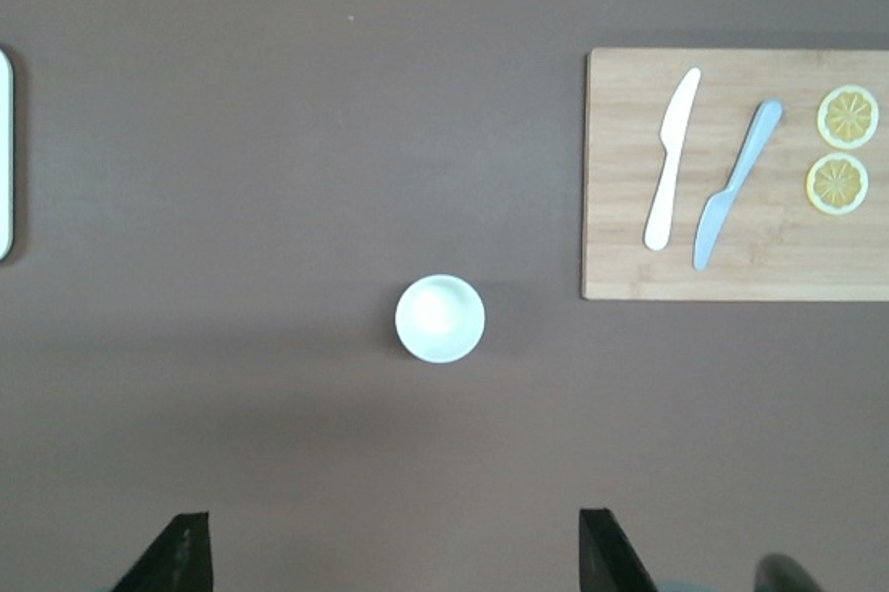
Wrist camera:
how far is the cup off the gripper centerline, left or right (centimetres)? 2 right
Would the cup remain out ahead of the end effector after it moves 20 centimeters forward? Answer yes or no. yes
